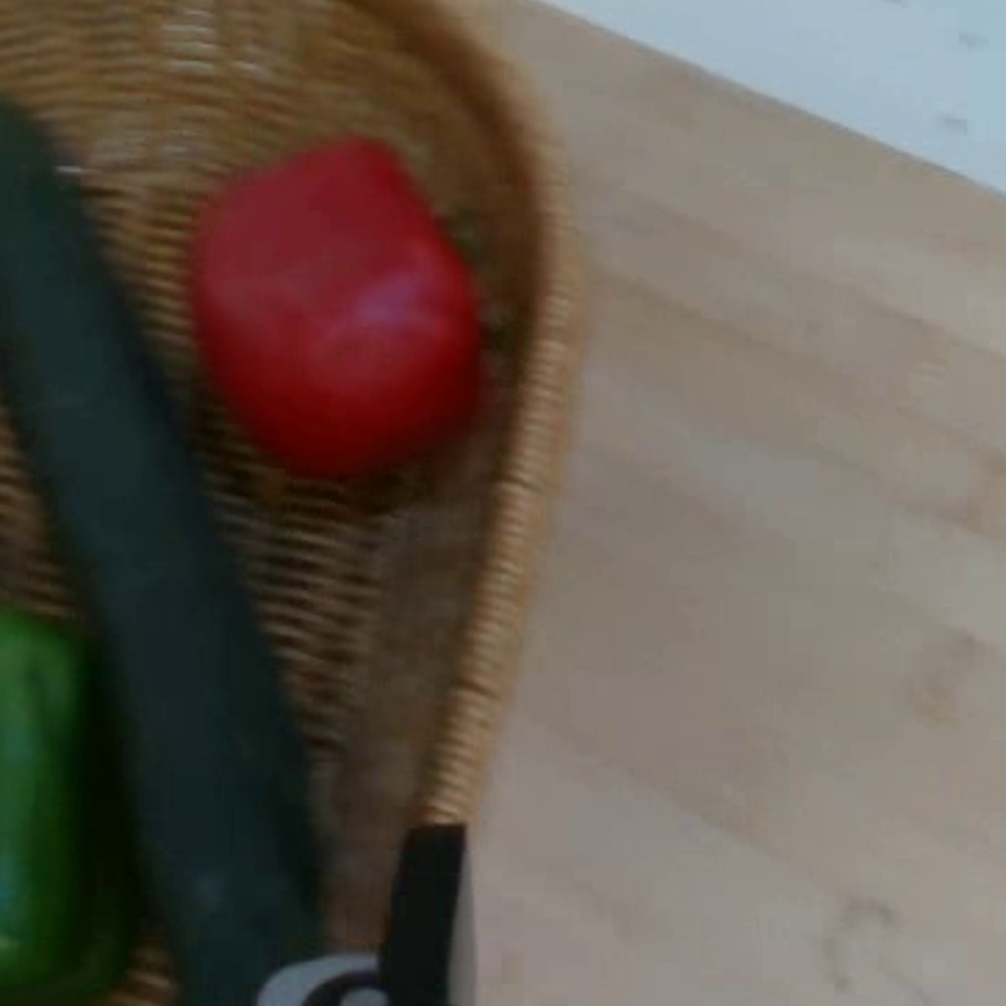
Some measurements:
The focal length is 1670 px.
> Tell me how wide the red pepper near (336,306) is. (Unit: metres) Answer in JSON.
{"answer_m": 0.063}
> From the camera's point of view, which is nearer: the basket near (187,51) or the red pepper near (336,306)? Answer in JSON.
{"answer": "red pepper"}
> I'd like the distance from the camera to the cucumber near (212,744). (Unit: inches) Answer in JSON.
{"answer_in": 13.1}
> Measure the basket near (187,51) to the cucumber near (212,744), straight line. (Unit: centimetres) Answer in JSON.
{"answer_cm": 21.6}
